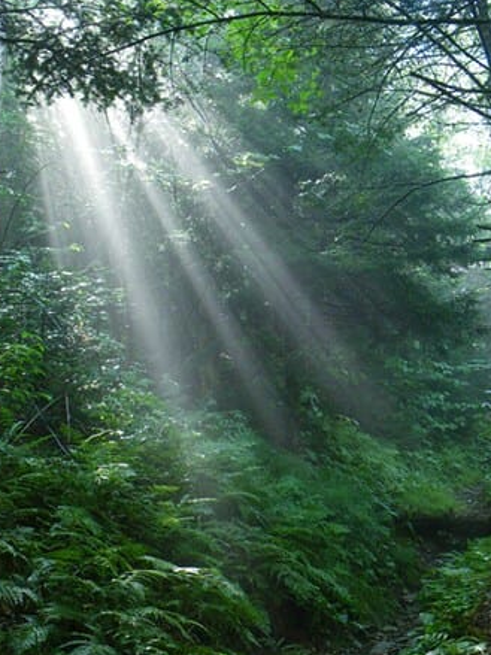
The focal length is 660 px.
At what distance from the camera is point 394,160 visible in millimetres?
11693

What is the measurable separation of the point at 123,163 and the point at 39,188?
534 cm

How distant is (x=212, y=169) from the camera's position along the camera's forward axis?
38.4 ft

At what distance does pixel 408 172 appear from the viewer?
454 inches

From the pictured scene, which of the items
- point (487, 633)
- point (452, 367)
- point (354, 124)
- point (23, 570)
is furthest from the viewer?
point (452, 367)

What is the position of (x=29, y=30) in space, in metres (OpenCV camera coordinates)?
(-1.96, -2.69, 5.82)

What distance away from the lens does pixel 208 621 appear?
5328mm

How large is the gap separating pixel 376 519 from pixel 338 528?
2293 mm

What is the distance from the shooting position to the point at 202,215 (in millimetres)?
11141

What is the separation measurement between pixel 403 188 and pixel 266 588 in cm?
658

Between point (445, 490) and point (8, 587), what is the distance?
1302 centimetres

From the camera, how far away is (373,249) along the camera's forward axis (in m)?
10.8

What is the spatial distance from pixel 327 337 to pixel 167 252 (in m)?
3.37

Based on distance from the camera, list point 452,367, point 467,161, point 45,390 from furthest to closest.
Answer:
1. point 467,161
2. point 452,367
3. point 45,390

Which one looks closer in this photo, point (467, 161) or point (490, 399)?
point (490, 399)

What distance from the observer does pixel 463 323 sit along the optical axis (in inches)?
455

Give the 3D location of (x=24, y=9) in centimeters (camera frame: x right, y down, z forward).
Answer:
(-183, -263, 532)

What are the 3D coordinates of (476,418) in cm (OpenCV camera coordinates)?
(724, 284, 2077)

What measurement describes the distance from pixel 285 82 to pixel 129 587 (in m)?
4.07

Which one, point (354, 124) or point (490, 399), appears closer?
point (354, 124)

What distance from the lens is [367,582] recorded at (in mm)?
8759

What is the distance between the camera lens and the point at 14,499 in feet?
18.0

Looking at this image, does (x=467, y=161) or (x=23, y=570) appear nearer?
(x=23, y=570)
